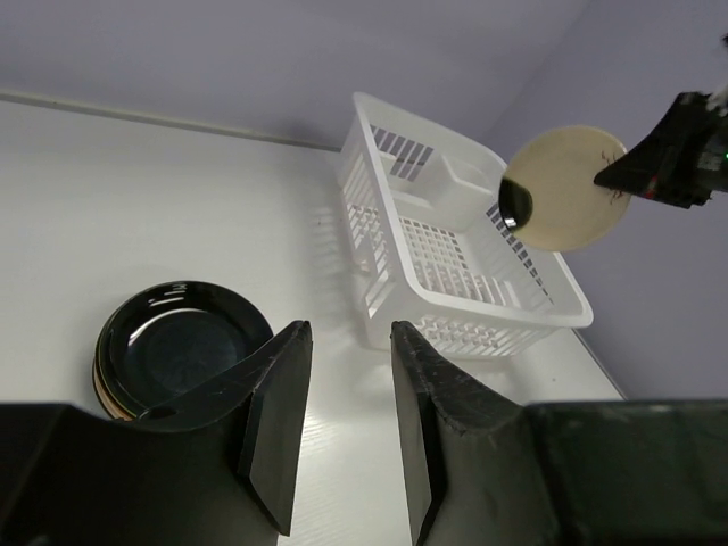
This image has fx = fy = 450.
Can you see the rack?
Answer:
Yes
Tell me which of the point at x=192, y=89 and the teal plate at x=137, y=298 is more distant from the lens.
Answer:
Can't see any teal plate
